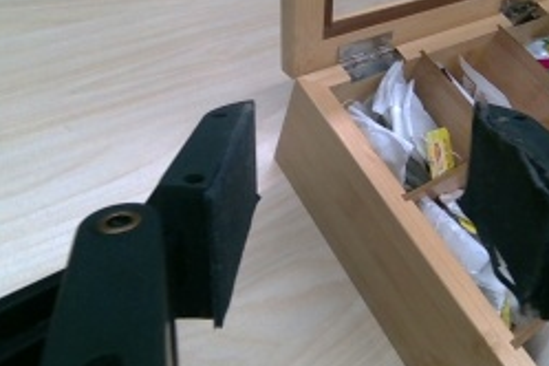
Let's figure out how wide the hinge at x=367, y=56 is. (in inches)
0.8

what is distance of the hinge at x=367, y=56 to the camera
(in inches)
10.3

